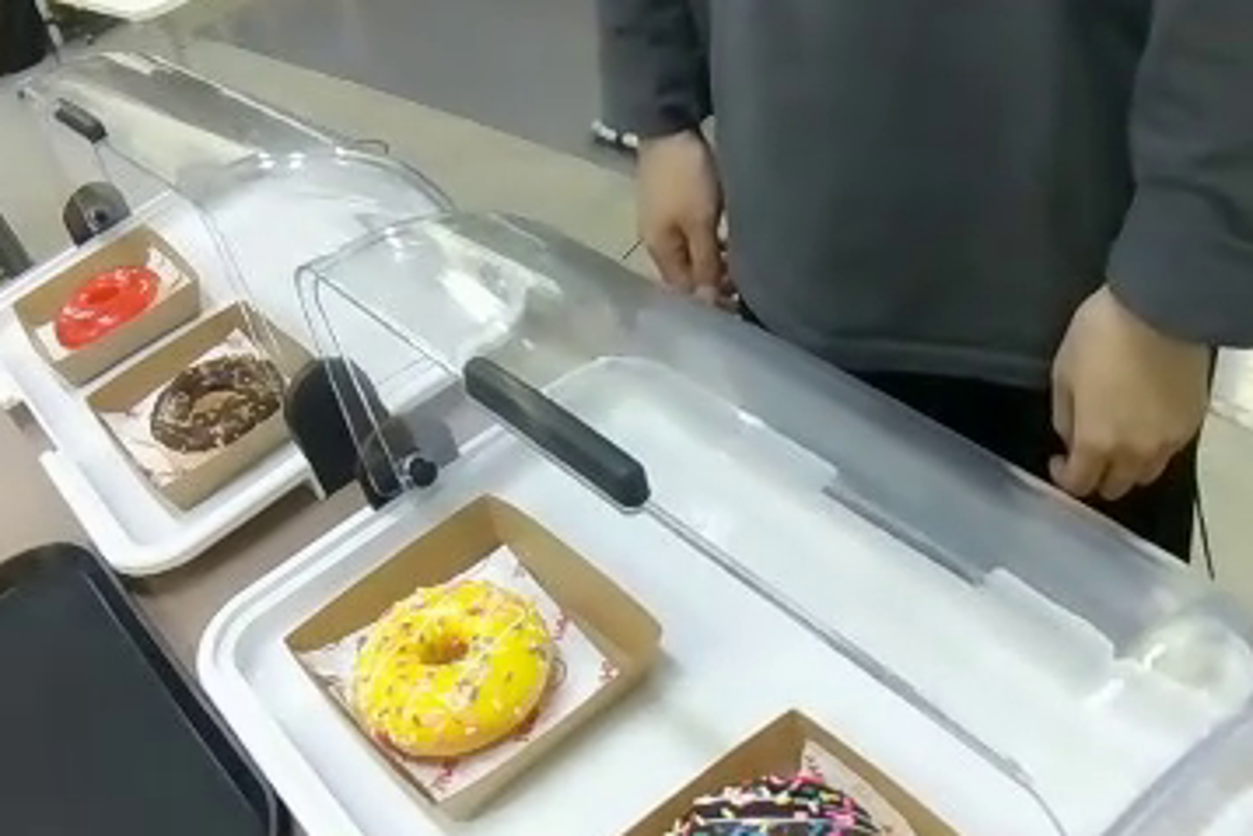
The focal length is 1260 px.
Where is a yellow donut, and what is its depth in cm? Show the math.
Location: (456, 666)
Edges: (360, 715), (545, 623)
Size in pixels = √((545 - 360)² + (715 - 623)²) = 207 px
Real size ≈ 9.3 cm
Depth = focal length · real size / size in pixels = 1260 · 9.3 / 207 = 56.6 cm
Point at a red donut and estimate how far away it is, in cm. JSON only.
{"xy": [120, 292], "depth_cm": 89.0}
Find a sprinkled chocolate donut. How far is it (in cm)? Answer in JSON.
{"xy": [782, 830], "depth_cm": 45.5}
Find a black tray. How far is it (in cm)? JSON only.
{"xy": [19, 823], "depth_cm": 59.7}
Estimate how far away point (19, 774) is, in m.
0.623
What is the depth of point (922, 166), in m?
0.624
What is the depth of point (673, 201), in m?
0.828
